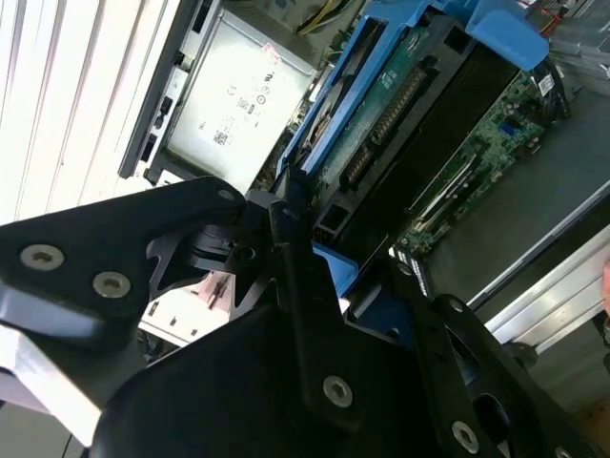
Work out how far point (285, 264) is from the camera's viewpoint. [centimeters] 9.3 cm
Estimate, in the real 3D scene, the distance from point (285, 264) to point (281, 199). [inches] 1.6 in
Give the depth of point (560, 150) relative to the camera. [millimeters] 376 mm
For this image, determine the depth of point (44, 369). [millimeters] 64 mm
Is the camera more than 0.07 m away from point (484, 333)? yes
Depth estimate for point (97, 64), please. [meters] 0.436 m
